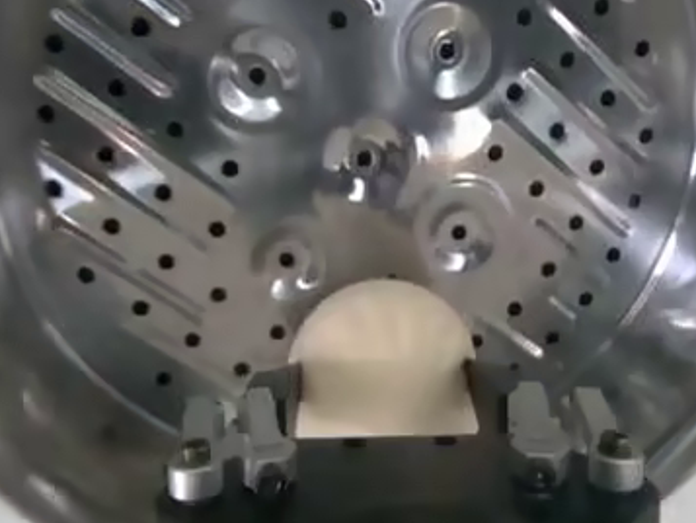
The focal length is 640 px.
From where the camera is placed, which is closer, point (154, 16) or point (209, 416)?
point (209, 416)

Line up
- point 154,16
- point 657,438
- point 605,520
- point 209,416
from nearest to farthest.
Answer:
point 605,520, point 209,416, point 154,16, point 657,438

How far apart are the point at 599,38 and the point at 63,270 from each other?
0.740 feet

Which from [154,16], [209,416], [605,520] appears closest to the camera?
[605,520]

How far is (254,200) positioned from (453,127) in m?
0.083

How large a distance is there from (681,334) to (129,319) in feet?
0.726

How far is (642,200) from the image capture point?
0.879 ft

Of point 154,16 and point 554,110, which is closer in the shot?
point 154,16

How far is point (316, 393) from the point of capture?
0.236 metres

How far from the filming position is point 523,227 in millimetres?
268

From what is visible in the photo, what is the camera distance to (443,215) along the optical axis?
0.261 m

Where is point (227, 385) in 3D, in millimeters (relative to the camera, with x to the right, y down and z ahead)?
(-51, 53, 279)

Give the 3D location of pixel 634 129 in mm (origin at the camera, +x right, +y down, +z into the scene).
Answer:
(119, -54, 259)

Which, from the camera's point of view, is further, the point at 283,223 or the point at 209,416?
the point at 283,223

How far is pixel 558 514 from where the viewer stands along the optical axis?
0.461 feet

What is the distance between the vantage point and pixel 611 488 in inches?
5.78

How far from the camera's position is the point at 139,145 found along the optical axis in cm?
24.0

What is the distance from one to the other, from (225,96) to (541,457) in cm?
16.5

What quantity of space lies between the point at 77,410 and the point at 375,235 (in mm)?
130

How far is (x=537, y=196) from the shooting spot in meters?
0.266

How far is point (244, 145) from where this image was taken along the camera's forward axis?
24.4 centimetres

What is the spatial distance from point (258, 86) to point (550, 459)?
0.163 metres

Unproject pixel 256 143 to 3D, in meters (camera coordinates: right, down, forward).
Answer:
(-0.035, -0.045, 0.245)
